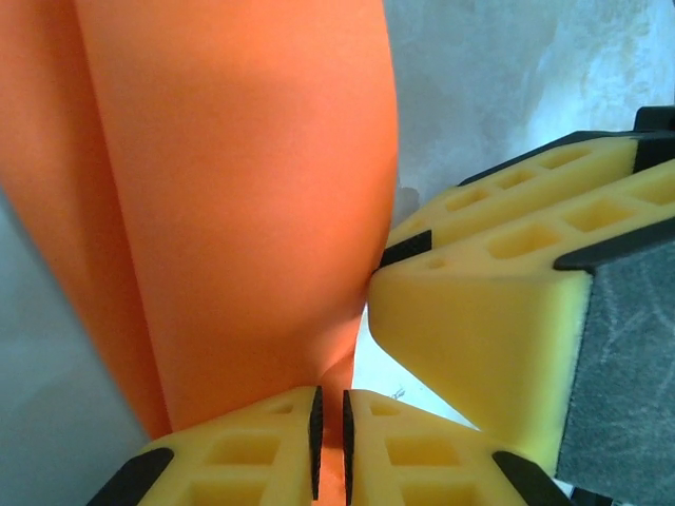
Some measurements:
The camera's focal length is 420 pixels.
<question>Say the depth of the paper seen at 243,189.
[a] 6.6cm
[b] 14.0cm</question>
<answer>a</answer>
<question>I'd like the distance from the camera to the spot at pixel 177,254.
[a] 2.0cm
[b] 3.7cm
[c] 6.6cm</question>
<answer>c</answer>
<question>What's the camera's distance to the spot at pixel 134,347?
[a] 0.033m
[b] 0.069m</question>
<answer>b</answer>
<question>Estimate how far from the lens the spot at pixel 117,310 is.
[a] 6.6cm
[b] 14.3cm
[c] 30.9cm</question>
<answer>a</answer>
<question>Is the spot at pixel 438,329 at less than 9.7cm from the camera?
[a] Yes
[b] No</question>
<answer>a</answer>
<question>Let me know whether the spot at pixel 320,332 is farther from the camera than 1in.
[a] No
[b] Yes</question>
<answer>b</answer>
